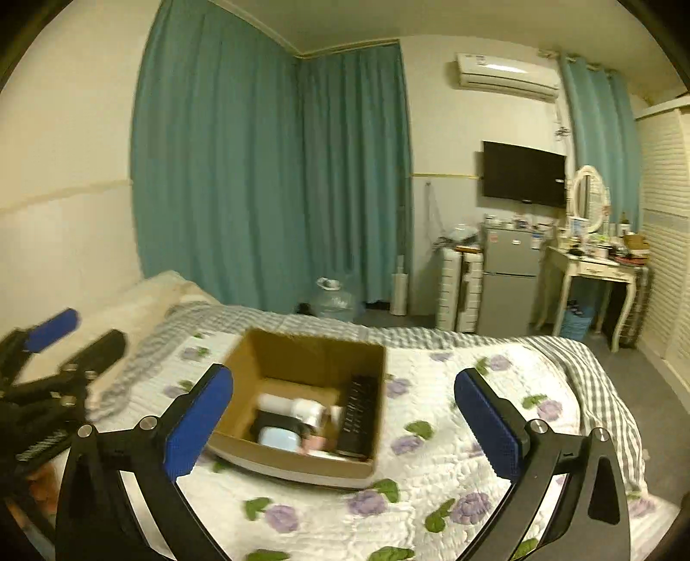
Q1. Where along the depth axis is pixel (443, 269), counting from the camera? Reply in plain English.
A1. Roughly 5 ft from the viewpoint.

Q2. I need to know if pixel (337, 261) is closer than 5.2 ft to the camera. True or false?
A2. false

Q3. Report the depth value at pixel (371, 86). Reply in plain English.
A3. About 6 ft from the camera.

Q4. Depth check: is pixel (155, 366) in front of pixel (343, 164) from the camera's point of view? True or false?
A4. true

